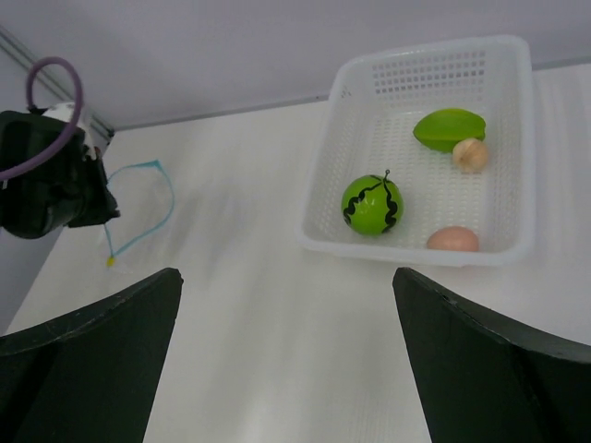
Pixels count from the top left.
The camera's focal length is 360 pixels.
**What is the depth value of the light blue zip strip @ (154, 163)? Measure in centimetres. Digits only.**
81

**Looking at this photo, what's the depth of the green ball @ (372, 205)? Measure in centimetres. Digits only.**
46

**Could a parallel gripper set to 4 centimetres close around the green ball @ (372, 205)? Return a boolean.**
False

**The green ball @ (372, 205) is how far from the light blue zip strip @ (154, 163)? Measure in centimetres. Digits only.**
56

